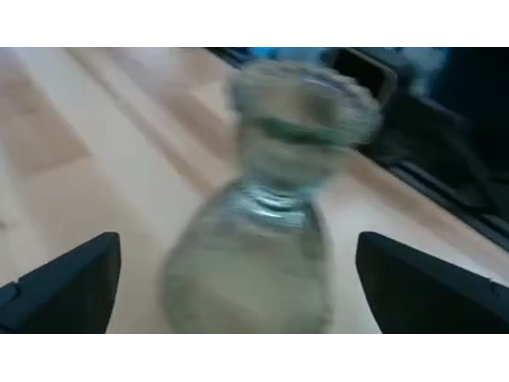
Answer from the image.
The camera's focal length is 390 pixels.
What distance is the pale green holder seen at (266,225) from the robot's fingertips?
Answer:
2.2 cm
